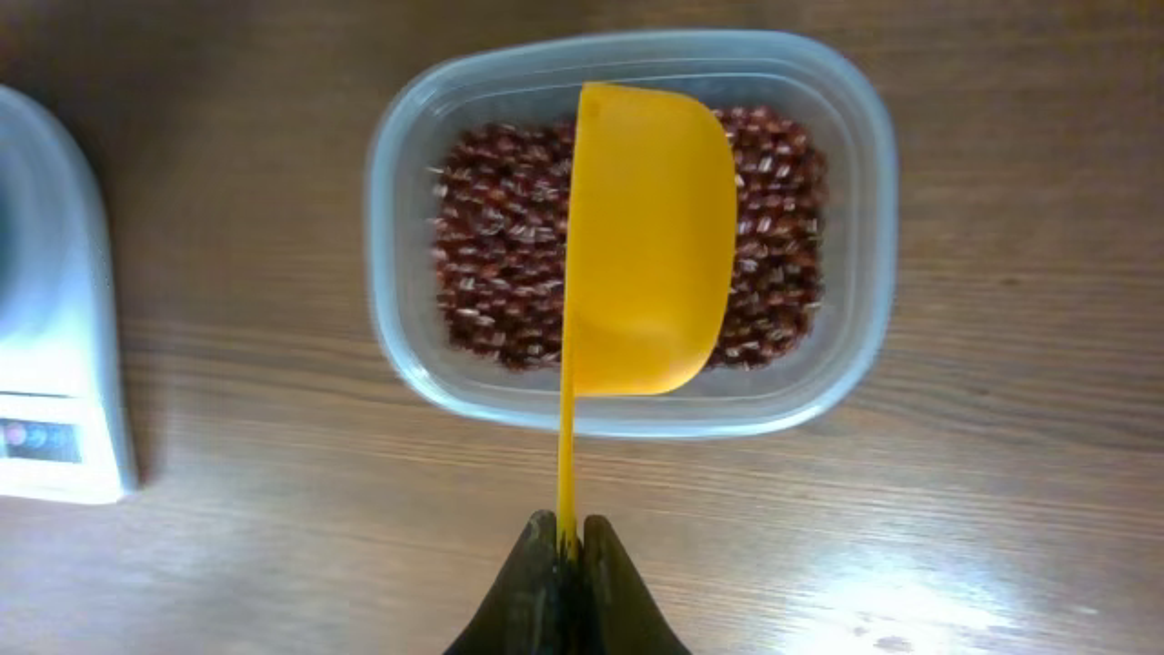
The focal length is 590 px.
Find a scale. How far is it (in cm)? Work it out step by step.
Pixel: (66, 453)
Endpoints: (68, 135), (68, 501)
Size in the image = 501 - 135 = 366 px
Actual size ~ 19.5 cm
Depth = focal length * actual size / size in the image = 590 * 19.5 / 366 = 31.4 cm
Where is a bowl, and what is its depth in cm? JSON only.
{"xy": [515, 84], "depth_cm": 18.8}
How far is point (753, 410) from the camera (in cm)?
17.5
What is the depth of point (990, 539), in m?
0.230
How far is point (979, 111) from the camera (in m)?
0.218
